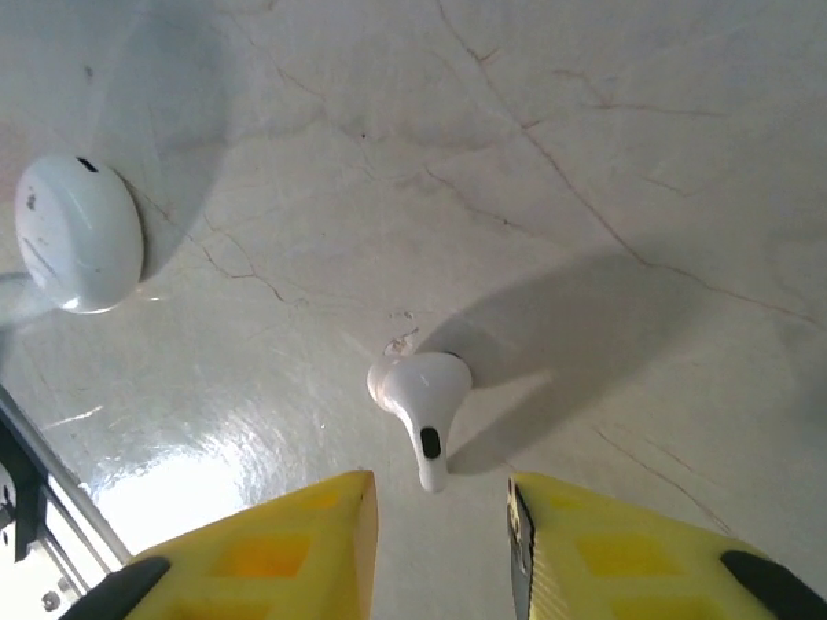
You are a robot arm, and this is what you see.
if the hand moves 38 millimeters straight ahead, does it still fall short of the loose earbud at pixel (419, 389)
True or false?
False

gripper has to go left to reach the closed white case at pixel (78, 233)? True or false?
True

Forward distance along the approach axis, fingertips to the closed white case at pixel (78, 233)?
Estimated 7.6 centimeters.

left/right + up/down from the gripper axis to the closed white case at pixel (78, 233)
It's 10.2 centimeters to the left and 2.1 centimeters up in the gripper's frame.

